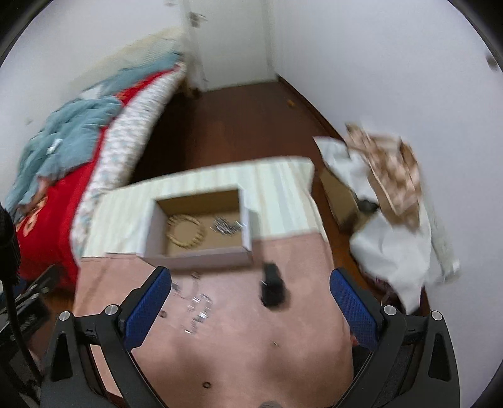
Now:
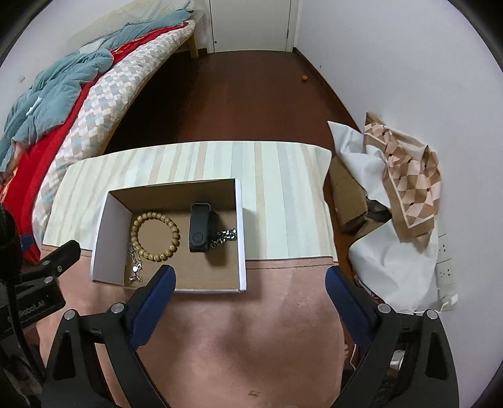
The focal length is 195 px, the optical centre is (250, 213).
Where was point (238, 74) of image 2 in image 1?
[231, 109]
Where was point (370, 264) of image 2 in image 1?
[369, 253]
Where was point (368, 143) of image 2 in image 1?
[351, 150]
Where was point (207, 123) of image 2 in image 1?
[211, 157]
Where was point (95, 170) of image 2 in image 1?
[129, 195]
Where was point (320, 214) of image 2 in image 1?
[306, 204]
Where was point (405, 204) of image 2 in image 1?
[390, 194]
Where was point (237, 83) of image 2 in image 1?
[232, 118]
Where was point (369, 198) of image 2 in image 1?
[359, 197]
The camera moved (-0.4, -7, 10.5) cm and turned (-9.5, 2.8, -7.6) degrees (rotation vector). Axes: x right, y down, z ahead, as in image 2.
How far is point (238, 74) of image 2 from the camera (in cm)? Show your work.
Same point in image 1: (231, 109)
Lens distortion: too large to triangulate
Estimated depth ~ 125.0 cm
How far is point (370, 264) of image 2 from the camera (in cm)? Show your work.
Same point in image 1: (369, 253)
Lens distortion: too large to triangulate
Estimated depth ~ 52.2 cm
